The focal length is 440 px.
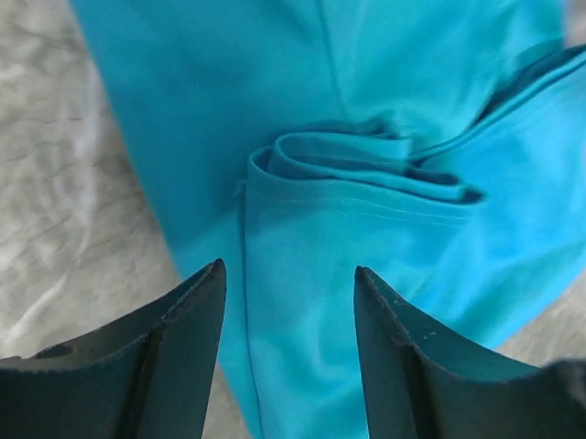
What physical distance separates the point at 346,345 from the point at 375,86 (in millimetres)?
131

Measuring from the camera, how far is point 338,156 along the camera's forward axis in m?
0.18

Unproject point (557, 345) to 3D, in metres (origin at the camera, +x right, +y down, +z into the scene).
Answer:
(0.256, 0.121, 0.408)

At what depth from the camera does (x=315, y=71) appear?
0.18 metres

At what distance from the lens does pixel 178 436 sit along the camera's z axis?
99mm

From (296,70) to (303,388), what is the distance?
155 millimetres

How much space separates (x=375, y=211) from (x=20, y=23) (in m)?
0.14

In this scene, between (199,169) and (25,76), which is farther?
(199,169)

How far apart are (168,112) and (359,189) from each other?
0.08m

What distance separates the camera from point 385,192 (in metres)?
0.17

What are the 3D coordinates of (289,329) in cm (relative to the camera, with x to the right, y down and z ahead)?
(-0.1, 5.2, 20.4)

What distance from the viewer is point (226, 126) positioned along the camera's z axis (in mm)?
168

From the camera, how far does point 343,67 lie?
0.18 meters

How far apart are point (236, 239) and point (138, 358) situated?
10.8cm

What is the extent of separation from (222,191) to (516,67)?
0.17 m

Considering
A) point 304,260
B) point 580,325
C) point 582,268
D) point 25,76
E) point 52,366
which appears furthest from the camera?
point 580,325

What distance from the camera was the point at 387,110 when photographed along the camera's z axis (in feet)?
0.61

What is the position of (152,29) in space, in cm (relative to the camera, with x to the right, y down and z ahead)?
(-4.6, -6.2, 14.4)

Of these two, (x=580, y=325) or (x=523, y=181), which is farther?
(x=580, y=325)

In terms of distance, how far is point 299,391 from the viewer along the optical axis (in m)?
0.22

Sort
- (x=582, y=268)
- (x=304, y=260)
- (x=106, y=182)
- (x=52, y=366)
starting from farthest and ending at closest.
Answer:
(x=582, y=268), (x=304, y=260), (x=106, y=182), (x=52, y=366)

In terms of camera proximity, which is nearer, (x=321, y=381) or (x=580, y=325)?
(x=321, y=381)

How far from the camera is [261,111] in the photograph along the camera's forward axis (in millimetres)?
172
